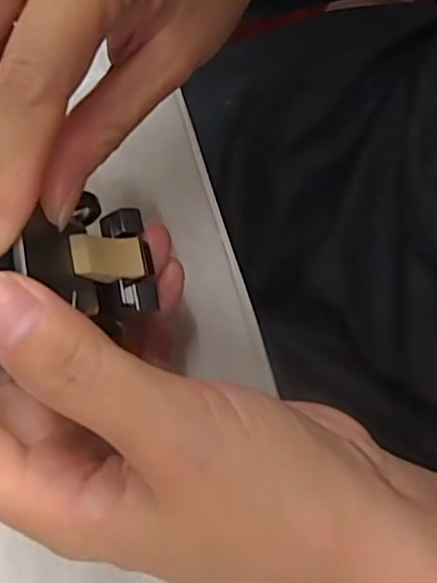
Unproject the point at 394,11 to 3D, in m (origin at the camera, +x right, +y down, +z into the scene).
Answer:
(0.113, -0.181, 0.376)

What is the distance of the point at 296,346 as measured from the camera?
335 mm

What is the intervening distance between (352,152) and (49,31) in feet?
0.839

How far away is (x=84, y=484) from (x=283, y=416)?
0.155ft

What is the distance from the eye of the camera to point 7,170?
124 millimetres

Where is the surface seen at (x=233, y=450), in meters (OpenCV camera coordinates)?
(0.002, 0.030, 0.135)

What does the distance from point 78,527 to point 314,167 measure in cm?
25.1

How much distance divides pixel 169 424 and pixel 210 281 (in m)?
0.108

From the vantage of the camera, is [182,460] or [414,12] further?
[414,12]

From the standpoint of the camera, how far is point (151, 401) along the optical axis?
5.18 inches

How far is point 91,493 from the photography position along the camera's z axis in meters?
0.146

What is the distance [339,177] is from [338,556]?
23.9cm

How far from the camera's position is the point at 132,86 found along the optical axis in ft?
0.474

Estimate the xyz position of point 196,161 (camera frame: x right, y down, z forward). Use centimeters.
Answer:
(-0.9, -5.3, 23.6)

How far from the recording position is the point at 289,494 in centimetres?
13.9

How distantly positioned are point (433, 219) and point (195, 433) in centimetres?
19.9

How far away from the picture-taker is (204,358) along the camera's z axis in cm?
22.7

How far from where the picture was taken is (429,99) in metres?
0.312

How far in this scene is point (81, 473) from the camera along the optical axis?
5.88 inches
